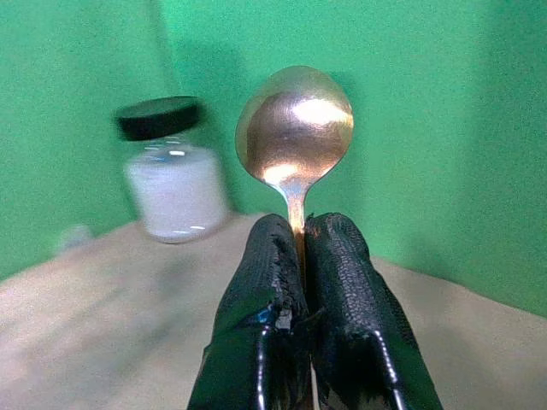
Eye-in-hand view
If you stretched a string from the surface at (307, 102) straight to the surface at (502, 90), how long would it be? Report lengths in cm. 15.8 cm
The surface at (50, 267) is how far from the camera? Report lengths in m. 0.404 m
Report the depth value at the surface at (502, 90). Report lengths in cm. 20.6 cm
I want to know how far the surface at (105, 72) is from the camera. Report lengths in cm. 39.6 cm
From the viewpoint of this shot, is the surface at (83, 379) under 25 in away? yes
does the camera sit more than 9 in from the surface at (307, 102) no
